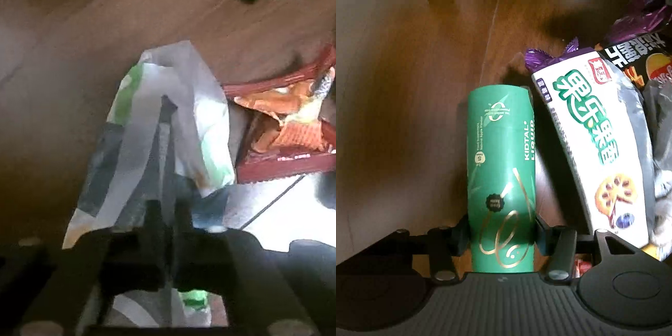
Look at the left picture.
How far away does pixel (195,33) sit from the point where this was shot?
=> 0.21 meters
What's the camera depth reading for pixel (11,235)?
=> 0.22 meters
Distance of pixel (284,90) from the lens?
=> 0.19 meters
